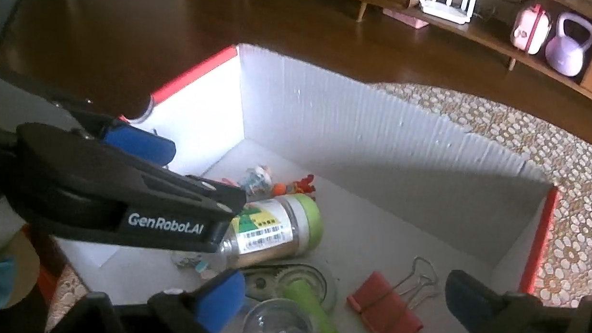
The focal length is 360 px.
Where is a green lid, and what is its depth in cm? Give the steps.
Location: (310, 208)
Edges: (302, 194), (318, 245)
Span in the image = √((318 − 302)² + (245 − 194)²) = 53 px
True span ≈ 3.8 cm
Depth = focal length × true span ÷ span in the image = 360 × 3.8 ÷ 53 = 25.8 cm
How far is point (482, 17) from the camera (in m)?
1.522
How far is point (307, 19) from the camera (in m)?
1.686
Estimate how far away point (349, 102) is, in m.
0.259
